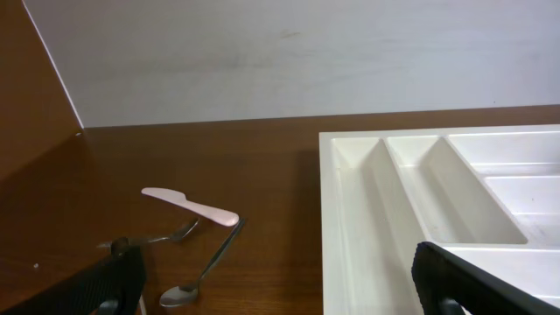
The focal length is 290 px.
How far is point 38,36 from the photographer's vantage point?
572 mm

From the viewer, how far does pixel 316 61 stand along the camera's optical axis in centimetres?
55.6

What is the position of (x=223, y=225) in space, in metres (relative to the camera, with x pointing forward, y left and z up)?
(0.352, 0.071, -0.083)

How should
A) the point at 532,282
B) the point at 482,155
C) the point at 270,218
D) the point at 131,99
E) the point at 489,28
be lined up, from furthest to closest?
the point at 131,99
the point at 489,28
the point at 482,155
the point at 270,218
the point at 532,282

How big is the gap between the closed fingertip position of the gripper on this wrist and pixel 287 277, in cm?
20.4

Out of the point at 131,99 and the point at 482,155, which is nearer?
the point at 482,155

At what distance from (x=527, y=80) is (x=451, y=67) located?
0.489 feet

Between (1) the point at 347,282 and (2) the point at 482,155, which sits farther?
(2) the point at 482,155

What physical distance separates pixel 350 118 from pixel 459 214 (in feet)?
1.001

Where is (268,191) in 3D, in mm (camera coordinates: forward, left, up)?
(404, 18, -47)

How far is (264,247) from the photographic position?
318 millimetres

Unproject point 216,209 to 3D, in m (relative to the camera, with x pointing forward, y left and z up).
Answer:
(0.376, 0.085, -0.068)

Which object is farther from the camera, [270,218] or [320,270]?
[270,218]

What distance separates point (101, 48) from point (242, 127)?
332mm

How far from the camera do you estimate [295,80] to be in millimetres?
578

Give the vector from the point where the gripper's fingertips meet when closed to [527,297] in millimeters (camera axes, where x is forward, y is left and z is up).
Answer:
(-36, -53, 4)

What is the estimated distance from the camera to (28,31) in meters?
0.552

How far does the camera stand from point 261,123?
0.604 metres

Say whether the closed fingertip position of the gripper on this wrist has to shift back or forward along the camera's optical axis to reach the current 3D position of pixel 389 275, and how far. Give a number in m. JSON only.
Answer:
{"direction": "forward", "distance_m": 0.177}

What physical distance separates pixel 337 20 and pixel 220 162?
33.1 cm

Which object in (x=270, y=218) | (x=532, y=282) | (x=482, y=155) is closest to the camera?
(x=532, y=282)

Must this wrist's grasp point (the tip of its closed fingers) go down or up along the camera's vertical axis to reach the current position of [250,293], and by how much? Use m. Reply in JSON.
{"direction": "down", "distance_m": 0.095}

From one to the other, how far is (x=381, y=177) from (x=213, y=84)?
391 millimetres

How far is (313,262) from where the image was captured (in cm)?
29.3

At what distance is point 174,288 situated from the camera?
0.917 ft

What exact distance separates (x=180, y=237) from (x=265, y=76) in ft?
1.197

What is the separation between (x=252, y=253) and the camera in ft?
1.024
